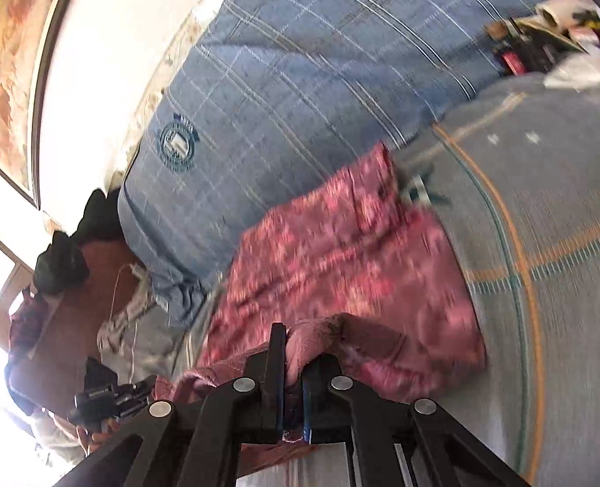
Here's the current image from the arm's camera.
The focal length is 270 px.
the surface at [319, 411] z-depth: 7 centimetres
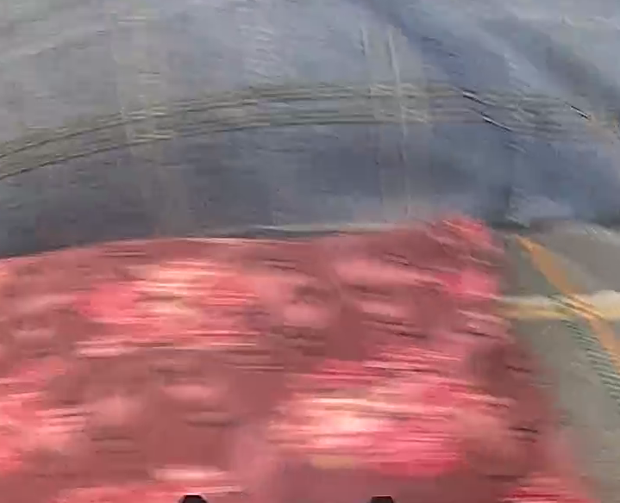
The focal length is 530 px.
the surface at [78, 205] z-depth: 32 centimetres
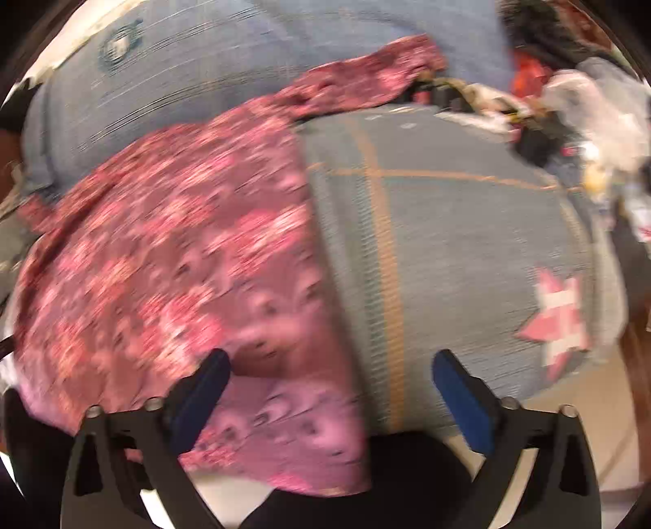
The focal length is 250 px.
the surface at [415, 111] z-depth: 33 centimetres
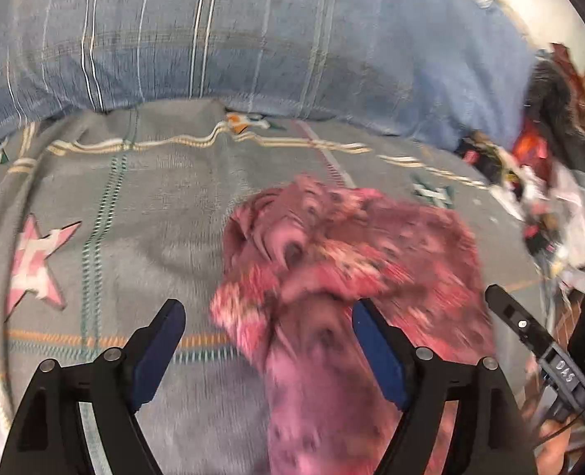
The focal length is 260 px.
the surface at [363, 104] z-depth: 35 centimetres
